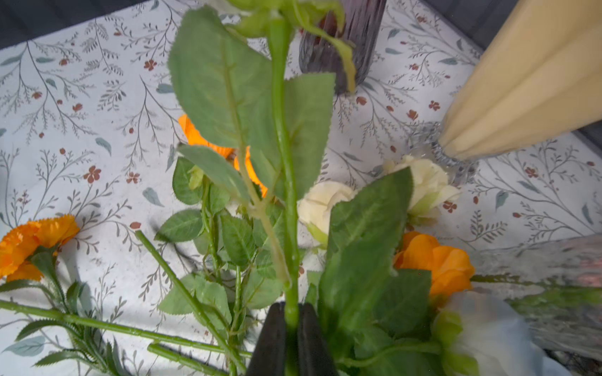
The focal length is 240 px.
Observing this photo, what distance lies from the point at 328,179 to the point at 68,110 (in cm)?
33.8

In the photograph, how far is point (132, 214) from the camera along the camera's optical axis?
0.257 meters

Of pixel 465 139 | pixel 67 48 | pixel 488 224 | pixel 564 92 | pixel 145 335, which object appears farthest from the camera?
pixel 67 48

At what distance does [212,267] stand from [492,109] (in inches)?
11.24

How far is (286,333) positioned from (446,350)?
0.171 meters

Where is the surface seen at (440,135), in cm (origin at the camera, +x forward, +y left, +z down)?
(27.5, -15.9, -5.7)

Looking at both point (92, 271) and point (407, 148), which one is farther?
point (407, 148)

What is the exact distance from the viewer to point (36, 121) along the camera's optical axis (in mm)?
281

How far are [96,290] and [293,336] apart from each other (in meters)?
0.253

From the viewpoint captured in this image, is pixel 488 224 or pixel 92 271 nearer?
pixel 92 271

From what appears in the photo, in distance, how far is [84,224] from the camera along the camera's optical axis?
0.249 metres

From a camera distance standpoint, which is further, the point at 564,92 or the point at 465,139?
the point at 465,139

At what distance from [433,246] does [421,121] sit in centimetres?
18.3

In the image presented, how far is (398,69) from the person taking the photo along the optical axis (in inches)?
14.40

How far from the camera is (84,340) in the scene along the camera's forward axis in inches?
8.31

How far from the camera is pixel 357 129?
1.057 ft

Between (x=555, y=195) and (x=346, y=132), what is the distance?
0.917 feet

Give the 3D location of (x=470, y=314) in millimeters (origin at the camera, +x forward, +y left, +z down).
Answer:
(184, -125, 87)

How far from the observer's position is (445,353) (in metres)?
0.187

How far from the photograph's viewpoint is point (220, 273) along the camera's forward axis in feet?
0.788

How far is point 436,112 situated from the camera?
1.133ft

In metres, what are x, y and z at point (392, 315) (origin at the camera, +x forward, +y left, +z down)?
(0.206, -0.077, 0.099)

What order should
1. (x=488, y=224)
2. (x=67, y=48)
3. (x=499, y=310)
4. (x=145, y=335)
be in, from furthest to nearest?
(x=67, y=48) → (x=488, y=224) → (x=145, y=335) → (x=499, y=310)
